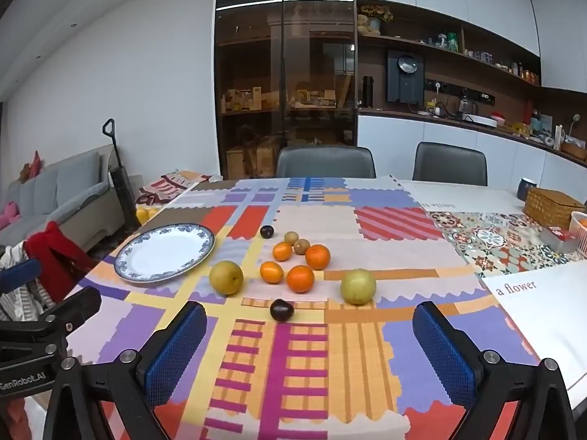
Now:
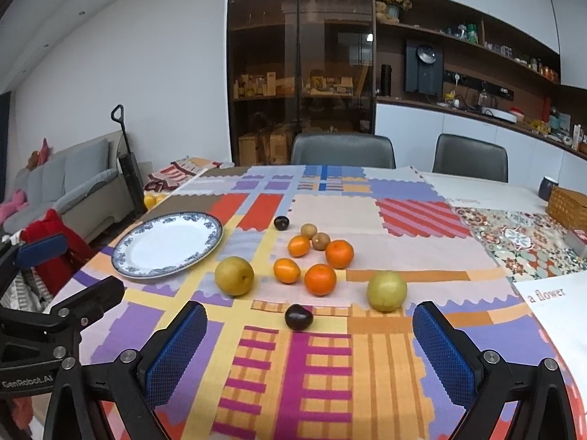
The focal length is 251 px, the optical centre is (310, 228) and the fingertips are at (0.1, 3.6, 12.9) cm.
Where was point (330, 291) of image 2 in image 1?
[309, 288]
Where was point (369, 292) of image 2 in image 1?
[342, 287]
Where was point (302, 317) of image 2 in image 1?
[284, 309]
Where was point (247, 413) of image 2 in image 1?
[239, 390]
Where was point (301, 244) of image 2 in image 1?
[284, 250]
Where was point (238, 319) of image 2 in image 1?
[230, 314]
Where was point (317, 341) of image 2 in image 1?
[298, 330]
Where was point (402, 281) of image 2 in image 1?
[372, 277]
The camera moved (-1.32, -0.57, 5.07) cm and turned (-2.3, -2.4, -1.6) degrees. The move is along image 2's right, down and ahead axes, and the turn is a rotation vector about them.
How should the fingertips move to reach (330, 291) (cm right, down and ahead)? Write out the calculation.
In image 1: (309, 288)
Lens distortion: small
With the camera's turn undone = (309, 288) rotated by (2.3, 2.4, 1.6) degrees = (318, 278)
Shift in y = 278 - 291 = -13 px
Pixels from centre = 278 - 228 = 50 px
Depth = (focal length * move down - pixels from centre * move ahead) / shift = (251 * (-0.57) - 50 * 5.07) / (-13) = (-143.07 - 253.5) / (-13) = -396.57 / (-13) = 30.5 cm
Right of the camera ≈ 2.5 cm
Down from the camera ≈ 7.8 cm
Offset = (right, down, depth) - fingertips = (2.5, 7.8, 30.5) - (0.1, 3.6, 12.9) = (2.4, 4.2, 17.6) cm
Would closing now pinch that exact spot? no
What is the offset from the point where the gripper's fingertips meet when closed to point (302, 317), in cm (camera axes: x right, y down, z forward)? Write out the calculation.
In image 1: (284, 309)
Lens distortion: small
With the camera's turn undone = (284, 309) rotated by (2.3, 2.4, 1.6) degrees = (293, 297)
Shift in y = 297 - 317 = -20 px
Pixels from centre = 297 - 228 = 69 px
Depth = (focal length * move down - pixels from centre * move ahead) / shift = (251 * (-0.57) - 69 * 5.07) / (-20) = (-143.07 - 349.83) / (-20) = -492.9 / (-20) = 24.6 cm
Right of the camera ≈ -0.8 cm
Down from the camera ≈ 9.1 cm
Offset = (right, down, depth) - fingertips = (-0.8, 9.1, 24.6) - (0.1, 3.6, 12.9) = (-0.9, 5.5, 11.7) cm
Would closing now pinch that exact spot? no
